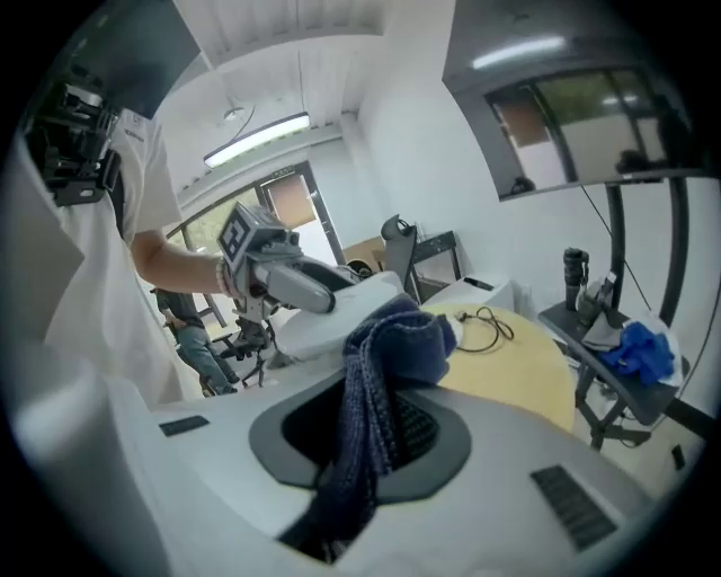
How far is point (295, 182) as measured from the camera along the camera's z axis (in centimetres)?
250.9

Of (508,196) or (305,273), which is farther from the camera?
(508,196)

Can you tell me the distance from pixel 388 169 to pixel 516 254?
1716 mm

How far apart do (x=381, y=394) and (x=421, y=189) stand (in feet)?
5.855

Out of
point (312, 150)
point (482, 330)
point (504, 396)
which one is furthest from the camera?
point (312, 150)

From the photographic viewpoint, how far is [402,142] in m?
1.366

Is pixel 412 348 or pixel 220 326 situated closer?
pixel 412 348

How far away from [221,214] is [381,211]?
9.320 feet

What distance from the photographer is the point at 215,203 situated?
7.632 ft

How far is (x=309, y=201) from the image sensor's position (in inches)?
103.17

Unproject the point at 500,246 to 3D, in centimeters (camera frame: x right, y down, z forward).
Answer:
(91.9, -26.3, 92.9)

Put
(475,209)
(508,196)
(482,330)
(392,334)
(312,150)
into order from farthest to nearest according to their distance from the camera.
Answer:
(312,150) → (475,209) → (508,196) → (482,330) → (392,334)

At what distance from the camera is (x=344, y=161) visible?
7.685ft

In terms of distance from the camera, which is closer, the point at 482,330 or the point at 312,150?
the point at 482,330

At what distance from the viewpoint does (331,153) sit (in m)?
2.299

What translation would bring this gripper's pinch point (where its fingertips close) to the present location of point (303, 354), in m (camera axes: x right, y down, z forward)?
(-0.036, -0.003, 0.008)

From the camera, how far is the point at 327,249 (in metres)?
2.791

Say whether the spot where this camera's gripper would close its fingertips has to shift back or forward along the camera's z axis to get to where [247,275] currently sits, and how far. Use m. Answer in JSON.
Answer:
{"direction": "forward", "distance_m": 0.068}

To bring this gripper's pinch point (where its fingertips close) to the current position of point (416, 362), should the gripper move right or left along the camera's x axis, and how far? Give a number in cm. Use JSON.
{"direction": "right", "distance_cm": 4.0}

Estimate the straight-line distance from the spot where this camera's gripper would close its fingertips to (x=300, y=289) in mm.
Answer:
92

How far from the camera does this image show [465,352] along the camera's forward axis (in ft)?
1.072

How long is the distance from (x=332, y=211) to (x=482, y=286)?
234.4cm

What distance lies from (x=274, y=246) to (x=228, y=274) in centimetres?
8.6

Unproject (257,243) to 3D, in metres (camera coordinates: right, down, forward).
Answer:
(-0.125, -0.050, 0.180)

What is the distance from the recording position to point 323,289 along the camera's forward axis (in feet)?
0.543

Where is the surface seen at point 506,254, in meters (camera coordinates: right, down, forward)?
(0.945, -0.208, 0.907)

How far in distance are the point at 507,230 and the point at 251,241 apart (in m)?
1.262
